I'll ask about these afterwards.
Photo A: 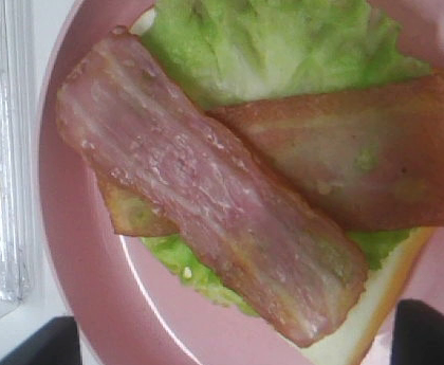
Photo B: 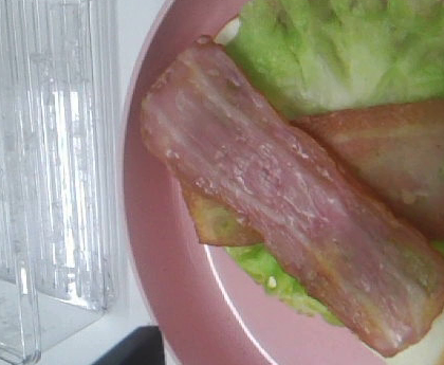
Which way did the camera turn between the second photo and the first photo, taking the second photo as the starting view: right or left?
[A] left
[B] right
B
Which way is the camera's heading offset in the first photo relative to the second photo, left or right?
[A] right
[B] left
A
